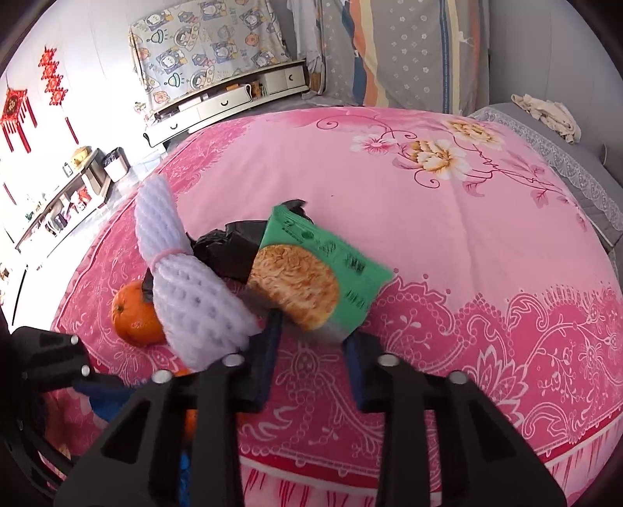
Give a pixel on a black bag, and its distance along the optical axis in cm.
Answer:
[225, 249], 13.2 cm

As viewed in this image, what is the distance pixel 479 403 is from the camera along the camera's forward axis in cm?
5.0

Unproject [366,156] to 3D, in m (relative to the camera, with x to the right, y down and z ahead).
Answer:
(0.062, -0.109, 0.250)

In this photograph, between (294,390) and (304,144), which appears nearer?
(294,390)

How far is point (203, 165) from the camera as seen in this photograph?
0.300 meters

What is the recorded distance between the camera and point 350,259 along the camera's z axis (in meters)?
0.108

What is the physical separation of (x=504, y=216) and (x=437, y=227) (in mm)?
82

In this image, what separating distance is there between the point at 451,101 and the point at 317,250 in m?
1.783

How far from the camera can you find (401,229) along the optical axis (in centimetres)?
17.7

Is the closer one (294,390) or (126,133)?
(294,390)

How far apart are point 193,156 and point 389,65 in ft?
6.183

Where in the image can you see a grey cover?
[574,158]

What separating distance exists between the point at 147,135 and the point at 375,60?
7.271 feet

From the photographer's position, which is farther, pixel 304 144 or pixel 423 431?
pixel 304 144

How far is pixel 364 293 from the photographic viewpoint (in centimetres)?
10.4

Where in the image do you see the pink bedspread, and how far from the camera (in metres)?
(448,241), 0.163 metres

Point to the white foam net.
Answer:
(186, 288)

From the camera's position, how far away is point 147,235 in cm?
11.8

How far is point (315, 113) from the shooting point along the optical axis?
370 millimetres

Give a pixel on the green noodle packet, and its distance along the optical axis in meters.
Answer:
[312, 273], 0.106 meters

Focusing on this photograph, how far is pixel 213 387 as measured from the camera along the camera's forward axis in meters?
0.062

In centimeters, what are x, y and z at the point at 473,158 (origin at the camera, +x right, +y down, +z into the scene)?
(20.1, -11.8, 23.1)
